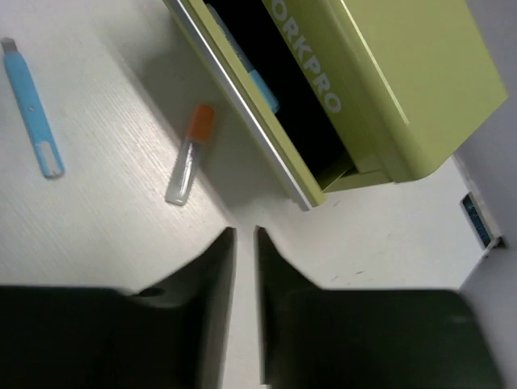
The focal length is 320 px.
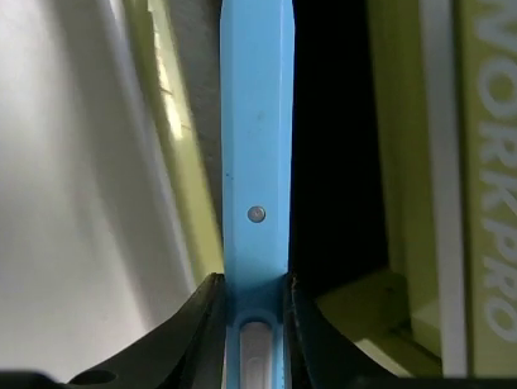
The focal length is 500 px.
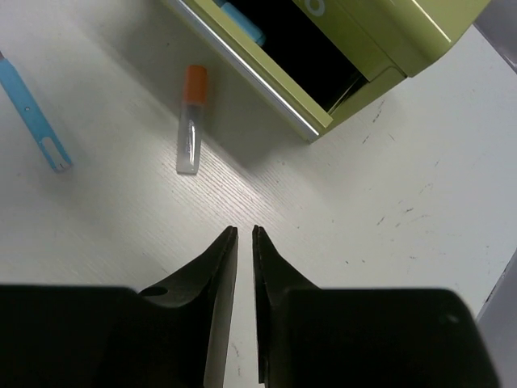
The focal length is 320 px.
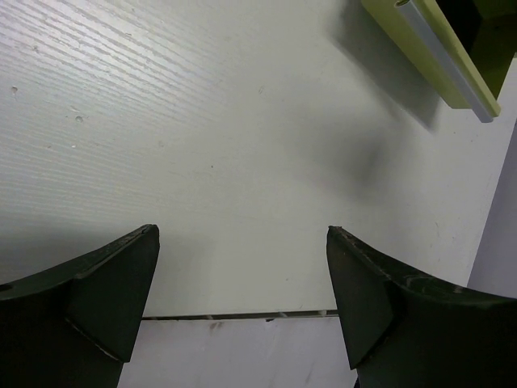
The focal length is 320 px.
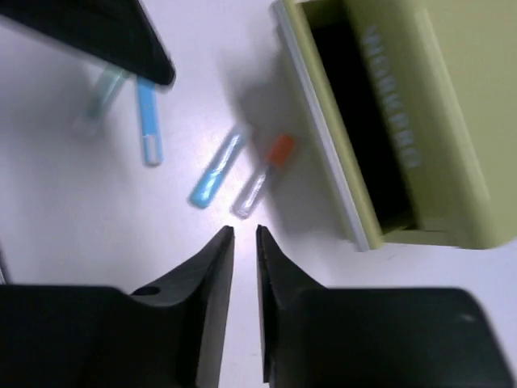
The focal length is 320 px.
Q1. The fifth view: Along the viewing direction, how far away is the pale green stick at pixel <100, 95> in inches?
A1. 14.4 in

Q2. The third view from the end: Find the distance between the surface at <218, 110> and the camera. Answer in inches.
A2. 14.2 in

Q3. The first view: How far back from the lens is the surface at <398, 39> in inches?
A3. 9.2 in

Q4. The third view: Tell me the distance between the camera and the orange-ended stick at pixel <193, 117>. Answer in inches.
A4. 13.4 in

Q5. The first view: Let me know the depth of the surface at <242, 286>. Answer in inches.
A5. 15.2 in

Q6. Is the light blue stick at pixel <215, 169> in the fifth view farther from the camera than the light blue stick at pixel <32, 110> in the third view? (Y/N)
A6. Y

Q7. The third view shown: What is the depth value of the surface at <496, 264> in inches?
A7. 16.9 in

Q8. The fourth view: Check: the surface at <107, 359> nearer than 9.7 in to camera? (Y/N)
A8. Y

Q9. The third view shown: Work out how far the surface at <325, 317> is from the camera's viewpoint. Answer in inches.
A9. 1.3 in

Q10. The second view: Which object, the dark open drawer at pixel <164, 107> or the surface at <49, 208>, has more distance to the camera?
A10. The surface at <49, 208>

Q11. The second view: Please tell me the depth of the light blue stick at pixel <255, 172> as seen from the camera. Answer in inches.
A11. 5.1 in

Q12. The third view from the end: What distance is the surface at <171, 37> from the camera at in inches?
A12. 14.1 in

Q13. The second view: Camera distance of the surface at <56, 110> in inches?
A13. 9.6 in

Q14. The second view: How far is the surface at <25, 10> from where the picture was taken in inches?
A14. 9.0 in

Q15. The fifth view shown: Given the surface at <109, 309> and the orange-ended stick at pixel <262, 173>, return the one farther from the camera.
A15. The orange-ended stick at pixel <262, 173>

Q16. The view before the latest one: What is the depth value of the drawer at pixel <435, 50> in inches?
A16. 11.7 in

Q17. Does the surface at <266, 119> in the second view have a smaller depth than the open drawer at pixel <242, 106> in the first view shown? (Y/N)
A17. Y

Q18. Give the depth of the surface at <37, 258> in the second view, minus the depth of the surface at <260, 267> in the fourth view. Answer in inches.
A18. -2.1 in

